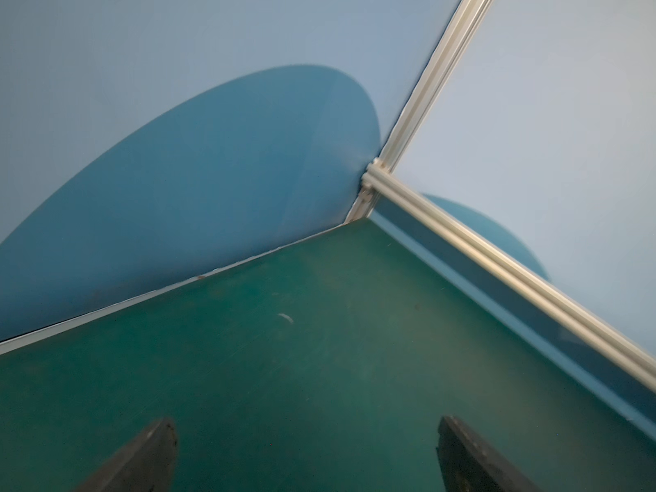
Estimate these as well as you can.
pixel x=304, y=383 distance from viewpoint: 22.4 cm
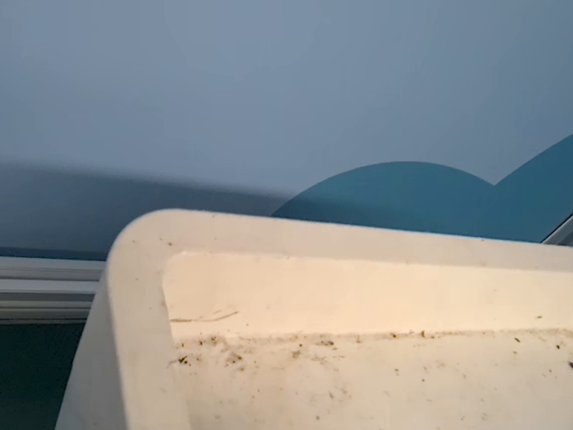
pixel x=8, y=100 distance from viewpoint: 28.8 cm
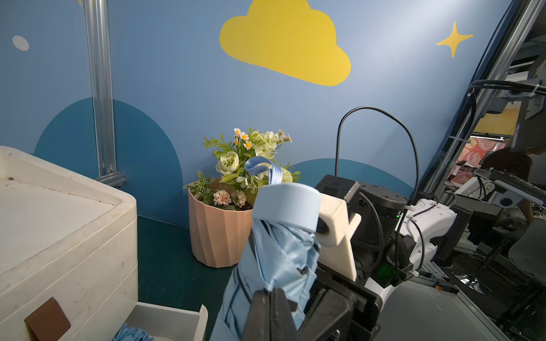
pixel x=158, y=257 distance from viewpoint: 48.9 cm
